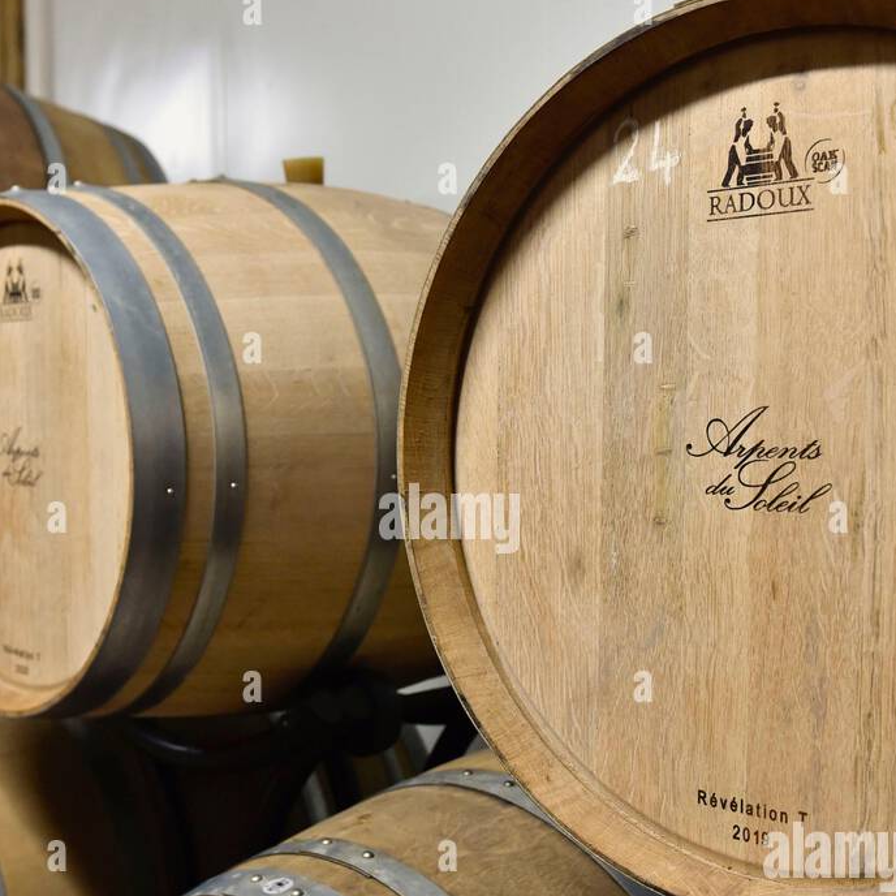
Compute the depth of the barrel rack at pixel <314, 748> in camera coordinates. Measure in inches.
92.1

